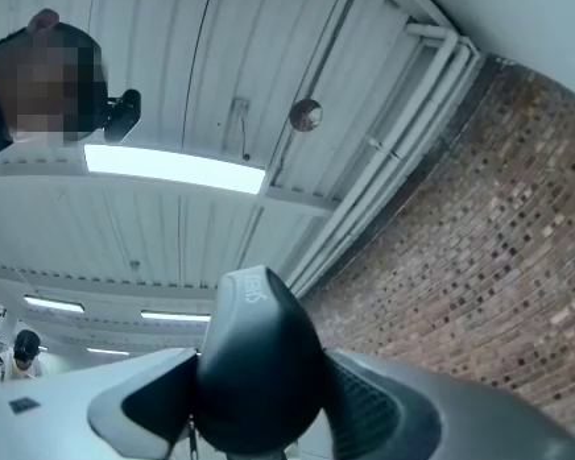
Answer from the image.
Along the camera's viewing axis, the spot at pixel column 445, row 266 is 1.26 meters out.
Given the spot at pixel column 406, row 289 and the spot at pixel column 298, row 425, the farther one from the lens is the spot at pixel column 406, row 289.
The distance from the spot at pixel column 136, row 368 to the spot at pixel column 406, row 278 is 1.84 meters.
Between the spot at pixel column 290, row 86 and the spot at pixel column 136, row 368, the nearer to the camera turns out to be the spot at pixel column 136, row 368.
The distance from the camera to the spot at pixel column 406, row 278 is 1.52 meters.
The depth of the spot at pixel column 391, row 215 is 1.78 meters.
